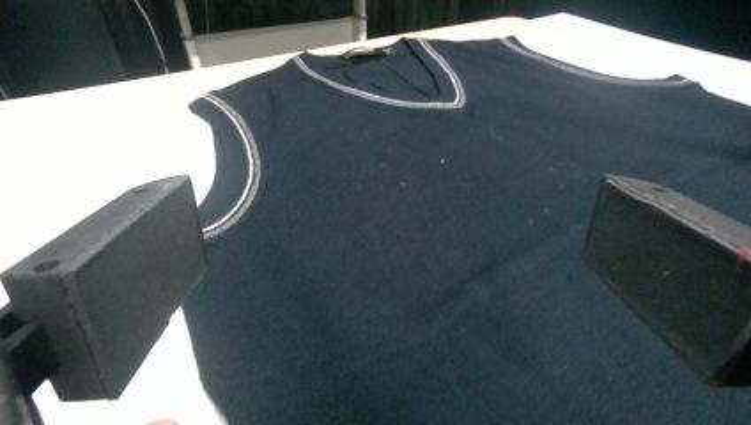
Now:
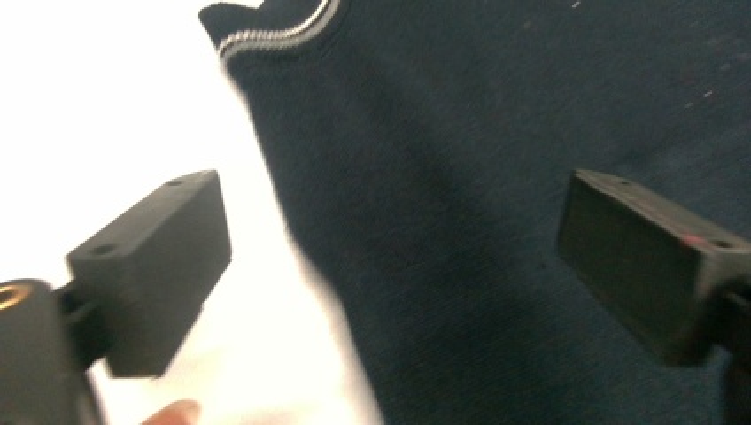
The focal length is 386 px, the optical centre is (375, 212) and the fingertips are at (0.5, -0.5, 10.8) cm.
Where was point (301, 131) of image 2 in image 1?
[216, 300]
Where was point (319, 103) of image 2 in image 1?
[231, 275]
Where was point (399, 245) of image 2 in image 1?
[287, 376]
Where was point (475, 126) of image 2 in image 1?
[355, 270]
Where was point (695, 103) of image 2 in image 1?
[536, 219]
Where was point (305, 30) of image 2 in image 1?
[224, 223]
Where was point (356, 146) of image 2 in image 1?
[258, 302]
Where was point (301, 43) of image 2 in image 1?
[220, 232]
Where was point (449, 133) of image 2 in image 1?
[331, 279]
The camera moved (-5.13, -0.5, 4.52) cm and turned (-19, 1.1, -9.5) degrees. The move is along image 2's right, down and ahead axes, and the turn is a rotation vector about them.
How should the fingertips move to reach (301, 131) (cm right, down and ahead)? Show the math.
In image 1: (216, 300)
Lens distortion: small
With the camera's turn undone = (216, 300) rotated by (19, -1.1, 9.5) degrees = (207, 143)
Shift in x = 207 - 301 = -94 px
Pixels from centre = 207 - 375 = -168 px
Depth = (focal length * move right - pixels from centre * move ahead) / shift = (386 * (-5.13) - (-168) * 4.52) / (-94) = (-1980.18 - (-759.36)) / (-94) = -1220.82 / (-94) = 13.0 cm
Right of the camera = (x - centre x) * depth / focal length = (301 - 375) * 13.0 / 386 = -2.5 cm
Down from the camera = (y - centre y) * depth / focal length = (131 - 212) * 13.0 / 386 = -2.7 cm
Offset = (right, down, depth) - fingertips = (-2.5, -2.7, 13.0) - (0.5, -0.5, 10.8) = (-3.0, -2.2, 2.2) cm
Between the fingers? no
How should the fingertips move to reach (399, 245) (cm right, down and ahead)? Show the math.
In image 1: (287, 376)
Lens distortion: small
With the camera's turn undone = (287, 376) rotated by (19, -1.1, 9.5) degrees = (272, 224)
Shift in x = 272 - 399 = -127 px
Pixels from centre = 272 - 375 = -103 px
Depth = (focal length * move right - pixels from centre * move ahead) / shift = (386 * (-5.13) - (-103) * 4.52) / (-127) = (-1980.18 - (-465.56)) / (-127) = -1514.62 / (-127) = 11.9 cm
Right of the camera = (x - centre x) * depth / focal length = (399 - 375) * 11.9 / 386 = 0.7 cm
Down from the camera = (y - centre y) * depth / focal length = (245 - 212) * 11.9 / 386 = 1.0 cm
Offset = (right, down, depth) - fingertips = (0.7, 1.0, 11.9) - (0.5, -0.5, 10.8) = (0.2, 1.5, 1.1) cm
Between the fingers? maybe
